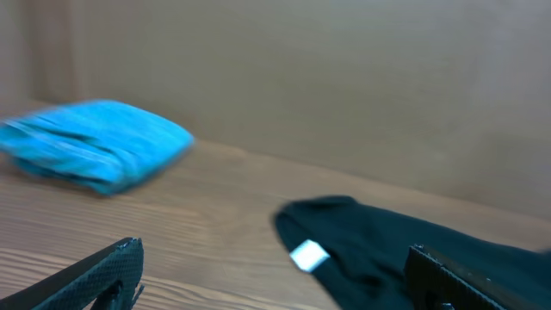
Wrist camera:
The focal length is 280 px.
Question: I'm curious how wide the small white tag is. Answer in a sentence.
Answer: It measures about 4.2 cm.

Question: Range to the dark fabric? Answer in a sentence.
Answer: I'd estimate 42.5 cm.

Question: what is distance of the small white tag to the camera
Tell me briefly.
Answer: Estimated at 37.9 cm.

